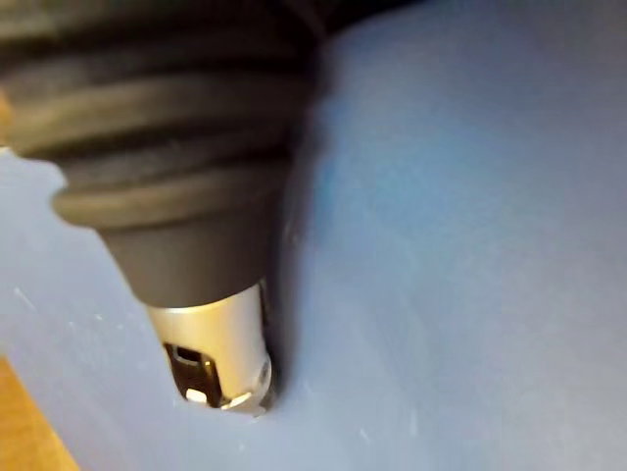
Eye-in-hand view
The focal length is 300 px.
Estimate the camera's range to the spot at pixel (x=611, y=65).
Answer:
0.109 m.
